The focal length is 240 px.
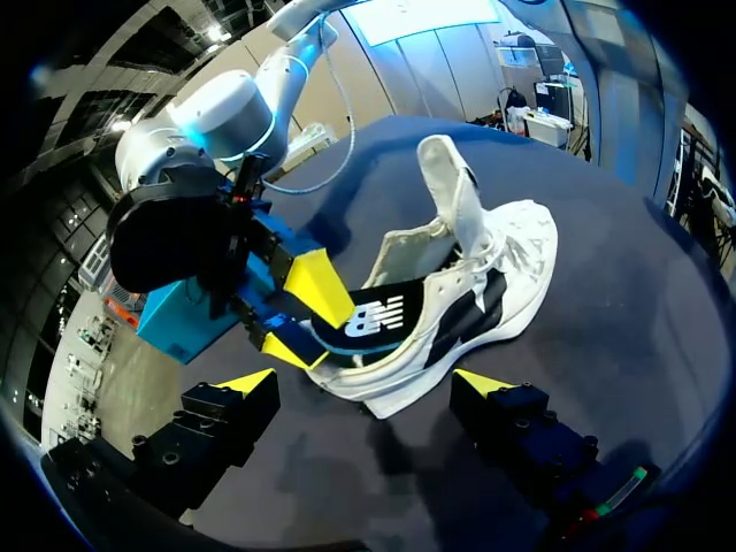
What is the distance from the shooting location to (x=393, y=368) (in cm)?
16.3

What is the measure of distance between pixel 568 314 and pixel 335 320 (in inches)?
9.36

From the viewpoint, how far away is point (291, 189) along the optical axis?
731mm

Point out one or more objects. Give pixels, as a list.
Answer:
- shoe (483, 277)

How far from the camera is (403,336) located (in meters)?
0.167

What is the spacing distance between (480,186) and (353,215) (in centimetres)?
24.3

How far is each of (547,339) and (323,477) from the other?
0.886 ft

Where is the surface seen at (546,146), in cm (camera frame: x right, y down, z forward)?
(39.1, -29.3, 35.6)

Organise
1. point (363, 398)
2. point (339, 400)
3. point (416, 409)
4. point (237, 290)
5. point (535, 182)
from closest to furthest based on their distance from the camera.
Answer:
point (237, 290) < point (363, 398) < point (416, 409) < point (339, 400) < point (535, 182)

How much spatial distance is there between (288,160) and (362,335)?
1684mm

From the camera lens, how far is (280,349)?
13.7 cm

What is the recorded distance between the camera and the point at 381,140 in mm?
685

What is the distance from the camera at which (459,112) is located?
6.558 feet

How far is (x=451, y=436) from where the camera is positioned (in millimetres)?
178

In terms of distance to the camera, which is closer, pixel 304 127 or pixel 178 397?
pixel 178 397

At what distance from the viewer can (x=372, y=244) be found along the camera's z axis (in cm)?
38.3

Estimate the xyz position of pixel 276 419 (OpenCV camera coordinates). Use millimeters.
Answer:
(-113, 174, 258)

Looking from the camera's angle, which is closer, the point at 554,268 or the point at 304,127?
the point at 554,268
